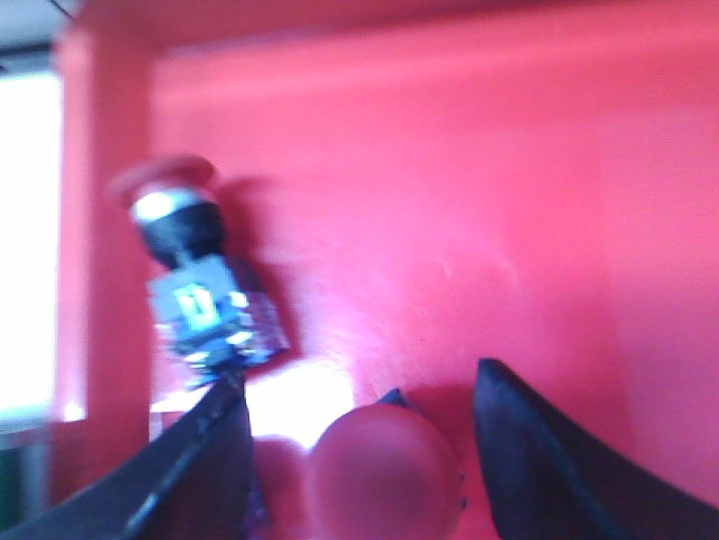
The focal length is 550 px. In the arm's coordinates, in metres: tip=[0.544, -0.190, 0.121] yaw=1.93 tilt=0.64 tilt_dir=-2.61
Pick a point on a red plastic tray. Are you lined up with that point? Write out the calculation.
Red plastic tray: at (449, 169)
Going straight down, the gripper lands at: (379, 409)
Gap right in the image ≈ 0.024 m
Gap up in the image ≈ 0.092 m
Image right, in the arm's axes = (cos(yaw), sin(yaw)) = (cos(1.93), sin(1.93)) = (-0.352, 0.936)
Image up, in the arm's axes = (-sin(yaw), cos(yaw)) = (-0.936, -0.352)
Move = gap right × image right + gap up × image up = 0.024 × (-0.352, 0.936) + 0.092 × (-0.936, -0.352) = (-0.095, -0.010) m
Goal = tip + move = (0.544, -0.190) + (-0.095, -0.010) = (0.449, -0.200) m
Distance to move = √((-0.095)² + (-0.010)²) = 0.096 m
Lined up (within 0.02 m)? 0.096 ≥ 0.02, so no
